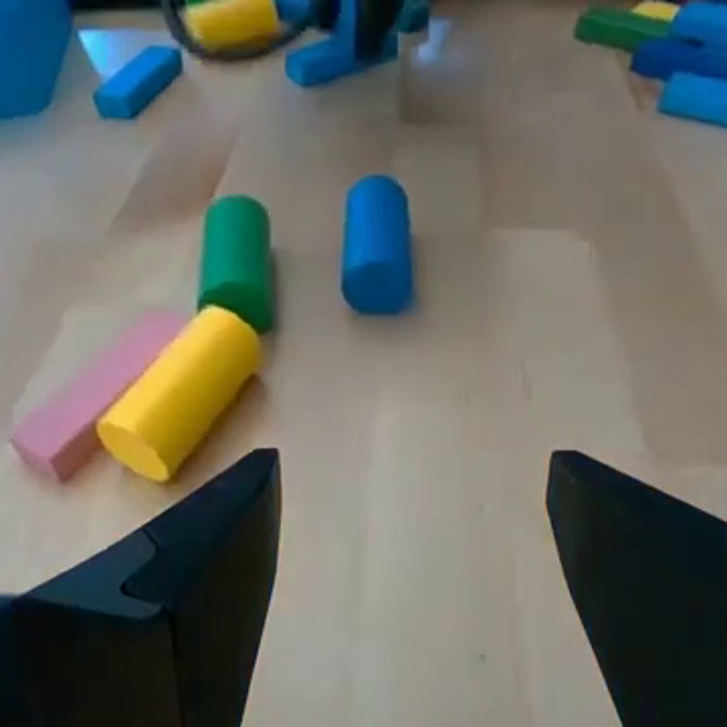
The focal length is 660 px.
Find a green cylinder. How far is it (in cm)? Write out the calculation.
Pixel: (237, 281)
Edge pixels: (202, 264), (269, 264)
Apparent span = 269 − 202 = 67 px
Physical span ≈ 2.7 cm
Depth = focal length × physical span / apparent span = 660 × 2.7 / 67 = 26.6 cm
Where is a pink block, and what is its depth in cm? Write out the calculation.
Pixel: (57, 443)
Edge pixels: (29, 463), (168, 343)
Apparent span = √((168 − 29)² + (463 − 343)²) = 184 px
Physical span ≈ 6.5 cm
Depth = focal length × physical span / apparent span = 660 × 6.5 / 184 = 23.3 cm
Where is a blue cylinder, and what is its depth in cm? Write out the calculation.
Pixel: (376, 261)
Edge pixels: (344, 245), (408, 245)
Apparent span = 408 − 344 = 64 px
Physical span ≈ 2.6 cm
Depth = focal length × physical span / apparent span = 660 × 2.6 / 64 = 26.8 cm
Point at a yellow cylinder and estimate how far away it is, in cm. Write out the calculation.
Pixel: (152, 427)
Edge pixels: (123, 461), (247, 326)
Apparent span = √((247 − 123)² + (461 − 326)²) = 183 px
Physical span ≈ 6.4 cm
Depth = focal length × physical span / apparent span = 660 × 6.4 / 183 = 23.1 cm
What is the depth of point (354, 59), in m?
0.429
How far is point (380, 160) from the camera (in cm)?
36.0
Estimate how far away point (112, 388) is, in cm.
24.0
